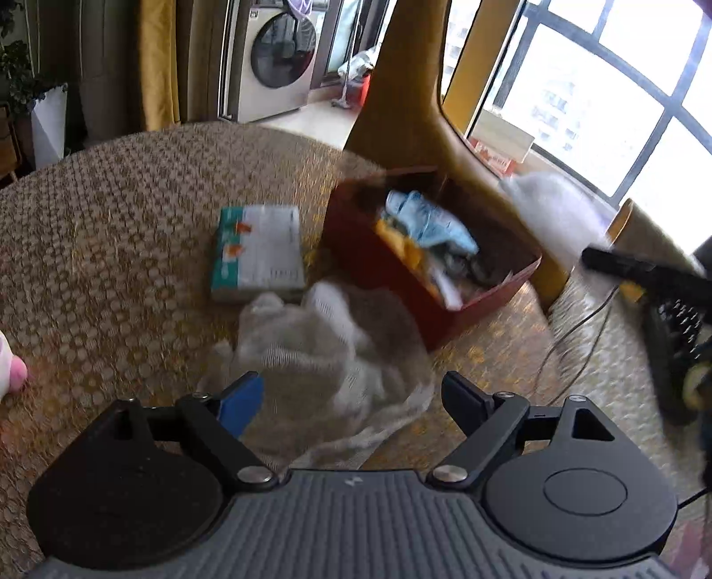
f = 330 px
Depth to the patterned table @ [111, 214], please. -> ~0.304 m
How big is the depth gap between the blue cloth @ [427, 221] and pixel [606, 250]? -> ~0.140 m
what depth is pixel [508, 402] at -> ~0.089 m
